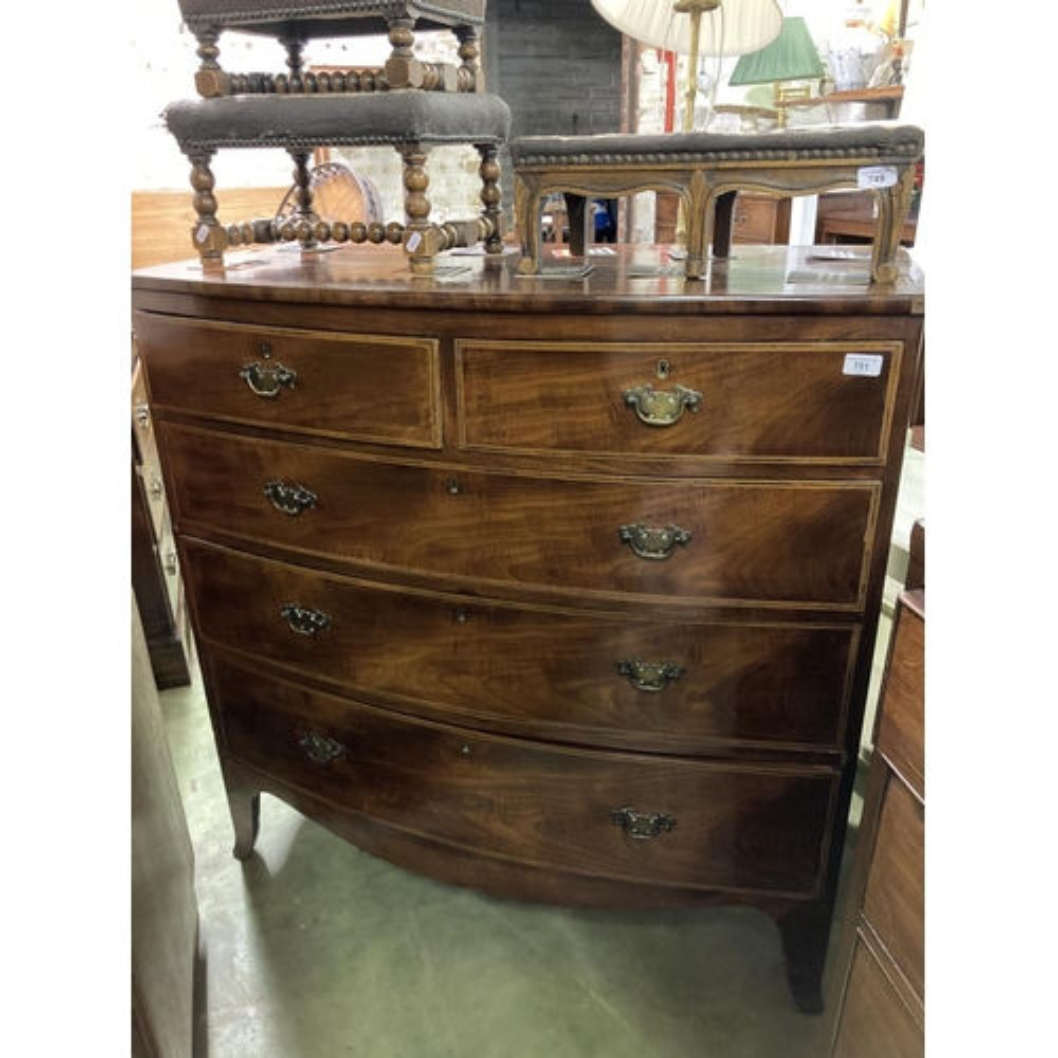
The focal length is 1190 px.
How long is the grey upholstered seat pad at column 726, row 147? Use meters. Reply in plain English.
The longest visible dimension of the grey upholstered seat pad at column 726, row 147 is 0.54m.

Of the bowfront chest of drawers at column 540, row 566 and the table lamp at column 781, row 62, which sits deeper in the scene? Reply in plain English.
Comparing the bowfront chest of drawers at column 540, row 566 with the table lamp at column 781, row 62, the object at greater depth is the table lamp.

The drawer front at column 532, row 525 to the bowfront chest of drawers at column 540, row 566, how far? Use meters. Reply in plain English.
Measured point to point, the drawer front at column 532, row 525 and the bowfront chest of drawers at column 540, row 566 are 0.06m apart.

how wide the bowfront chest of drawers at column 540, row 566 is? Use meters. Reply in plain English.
From the image, the width of the bowfront chest of drawers at column 540, row 566 is estimated at 1.12m.

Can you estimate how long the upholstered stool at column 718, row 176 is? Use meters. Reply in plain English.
The estimate for the length of the upholstered stool at column 718, row 176 is 0.53m.

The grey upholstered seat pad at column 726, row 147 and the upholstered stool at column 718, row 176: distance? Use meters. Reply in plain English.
The vector from the grey upholstered seat pad at column 726, row 147 to the upholstered stool at column 718, row 176 has a length of 0.04m.

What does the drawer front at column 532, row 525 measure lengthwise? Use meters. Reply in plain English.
Lengthwise, the drawer front at column 532, row 525 comes in at around 0.97m.

